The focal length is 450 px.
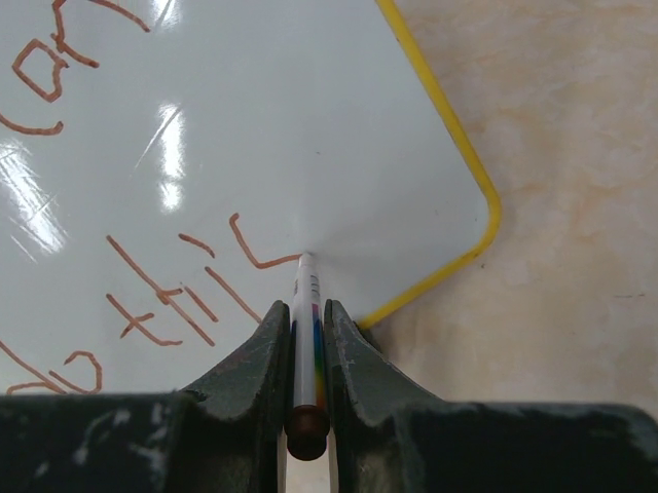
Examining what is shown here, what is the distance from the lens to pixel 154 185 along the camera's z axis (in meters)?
0.198

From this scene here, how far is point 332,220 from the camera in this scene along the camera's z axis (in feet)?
0.685

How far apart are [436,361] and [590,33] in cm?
22.6

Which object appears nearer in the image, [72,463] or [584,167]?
[72,463]

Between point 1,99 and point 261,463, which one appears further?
point 1,99

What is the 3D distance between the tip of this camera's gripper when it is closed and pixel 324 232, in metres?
0.068

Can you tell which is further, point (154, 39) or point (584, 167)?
point (584, 167)

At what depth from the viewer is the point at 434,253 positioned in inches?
8.57

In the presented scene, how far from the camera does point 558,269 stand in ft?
0.762

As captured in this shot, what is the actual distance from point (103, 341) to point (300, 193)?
0.128m

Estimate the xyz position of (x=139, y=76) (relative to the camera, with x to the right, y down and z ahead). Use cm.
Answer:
(-7.8, -7.0, 18.2)

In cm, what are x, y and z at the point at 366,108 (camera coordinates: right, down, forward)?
(1.6, -5.9, 19.1)

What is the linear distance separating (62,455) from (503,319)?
0.232 meters

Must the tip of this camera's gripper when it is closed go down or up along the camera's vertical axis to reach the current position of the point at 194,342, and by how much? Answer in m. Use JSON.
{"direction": "down", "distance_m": 0.028}

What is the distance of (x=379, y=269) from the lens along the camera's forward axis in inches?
8.63

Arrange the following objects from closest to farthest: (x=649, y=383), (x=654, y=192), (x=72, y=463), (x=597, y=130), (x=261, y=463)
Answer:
1. (x=72, y=463)
2. (x=261, y=463)
3. (x=649, y=383)
4. (x=654, y=192)
5. (x=597, y=130)

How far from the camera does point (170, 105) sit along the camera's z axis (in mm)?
186

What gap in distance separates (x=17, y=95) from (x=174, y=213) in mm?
78

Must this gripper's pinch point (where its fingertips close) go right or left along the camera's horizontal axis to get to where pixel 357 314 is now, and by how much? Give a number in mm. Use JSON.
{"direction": "right", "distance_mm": 20}

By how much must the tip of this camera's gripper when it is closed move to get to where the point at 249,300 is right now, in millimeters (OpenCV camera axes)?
(-34, 5, 73)

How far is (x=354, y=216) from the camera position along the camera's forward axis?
0.208 metres

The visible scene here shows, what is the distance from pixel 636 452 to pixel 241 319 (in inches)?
8.12

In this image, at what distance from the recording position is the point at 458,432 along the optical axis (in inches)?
1.27

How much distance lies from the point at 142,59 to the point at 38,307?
0.132m

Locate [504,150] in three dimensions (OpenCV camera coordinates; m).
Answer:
(0.106, -0.058, 0.270)

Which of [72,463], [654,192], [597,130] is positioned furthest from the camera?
[597,130]

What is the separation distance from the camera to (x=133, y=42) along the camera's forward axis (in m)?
0.177
